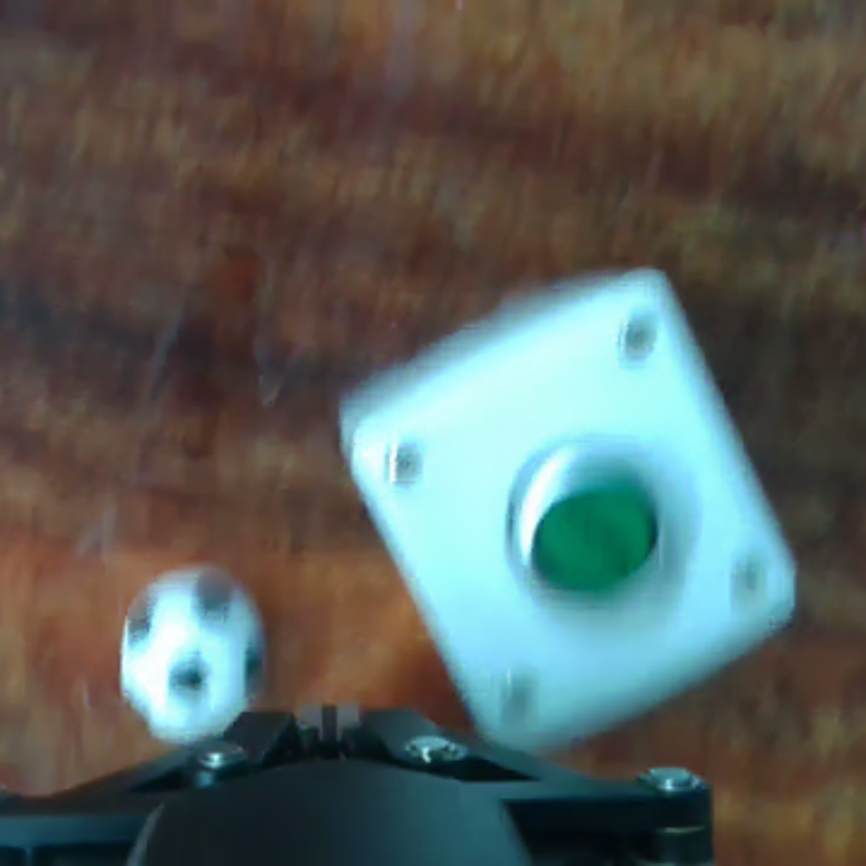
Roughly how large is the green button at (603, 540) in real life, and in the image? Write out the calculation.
Physical span ≈ 2.4 cm
Edge pixels: (535, 540), (655, 540)
Apparent span = 655 - 535 = 120 px
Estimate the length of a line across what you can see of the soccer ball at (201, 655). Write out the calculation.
Physical span ≈ 3.8 cm
Edge pixels: (121, 655), (263, 655)
Apparent span = 263 - 121 = 142 px
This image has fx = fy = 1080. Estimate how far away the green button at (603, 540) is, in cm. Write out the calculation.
Depth = focal length * physical span / apparent span = 1080 * 2.4 / 120 = 21.6 cm
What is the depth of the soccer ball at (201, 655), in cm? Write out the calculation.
Depth = focal length * physical span / apparent span = 1080 * 3.8 / 142 = 28.9 cm
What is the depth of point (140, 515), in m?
0.293
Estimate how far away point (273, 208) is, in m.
0.282
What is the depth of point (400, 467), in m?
0.218
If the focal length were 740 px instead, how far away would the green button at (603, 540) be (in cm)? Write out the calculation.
Depth = focal length * physical span / apparent span = 740 * 2.4 / 120 = 14.8 cm
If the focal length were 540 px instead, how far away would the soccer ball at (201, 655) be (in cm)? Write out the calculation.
Depth = focal length * physical span / apparent span = 540 * 3.8 / 142 = 14.5 cm
